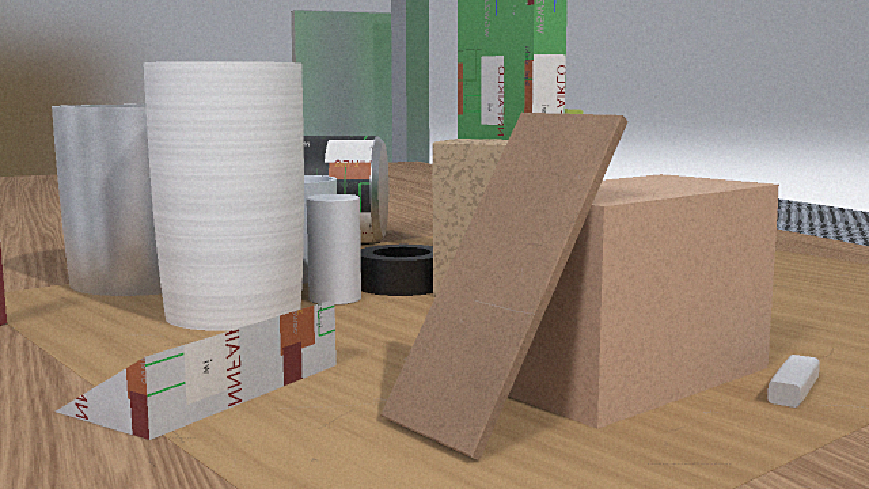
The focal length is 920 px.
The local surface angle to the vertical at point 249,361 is 0°.
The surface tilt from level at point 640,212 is 90°.
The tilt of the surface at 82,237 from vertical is 2°.
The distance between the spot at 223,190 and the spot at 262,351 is 10.1 centimeters.
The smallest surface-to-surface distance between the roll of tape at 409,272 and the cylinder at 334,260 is 0.8 centimeters.
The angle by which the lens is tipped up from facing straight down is 80°.
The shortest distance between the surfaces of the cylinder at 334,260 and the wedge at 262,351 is 7.9 centimeters.
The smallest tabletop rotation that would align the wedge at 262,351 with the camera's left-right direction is 57°.
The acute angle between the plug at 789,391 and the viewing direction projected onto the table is 31°.
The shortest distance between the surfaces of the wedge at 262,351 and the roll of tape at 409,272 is 11.0 centimeters.
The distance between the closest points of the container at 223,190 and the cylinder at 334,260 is 0.6 centimeters.
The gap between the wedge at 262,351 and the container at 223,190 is 2.9 centimeters.
